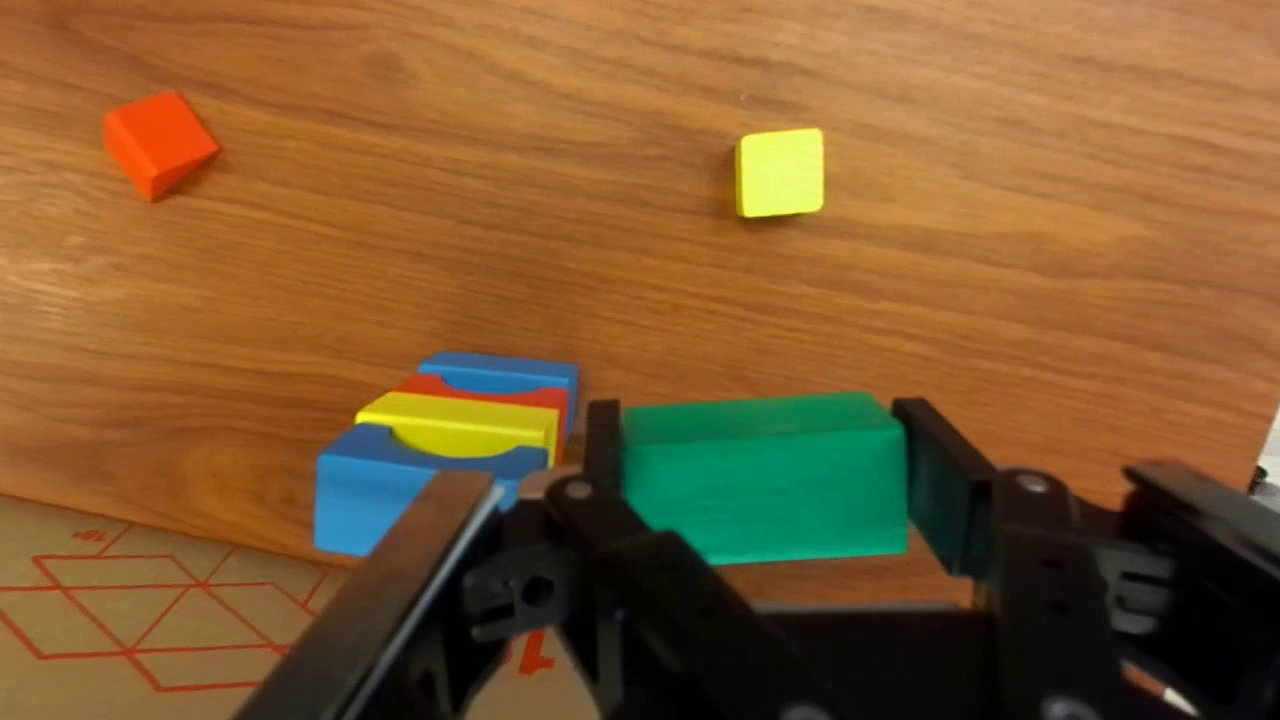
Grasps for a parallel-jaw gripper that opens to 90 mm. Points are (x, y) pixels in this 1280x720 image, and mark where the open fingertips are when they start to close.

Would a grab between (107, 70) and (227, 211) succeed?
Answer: Yes

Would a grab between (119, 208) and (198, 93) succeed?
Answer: No

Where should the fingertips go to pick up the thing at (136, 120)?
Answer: [[118, 95], [199, 200]]

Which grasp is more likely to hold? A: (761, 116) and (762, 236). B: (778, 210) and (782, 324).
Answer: A

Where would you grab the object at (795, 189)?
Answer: [[708, 180], [840, 173]]

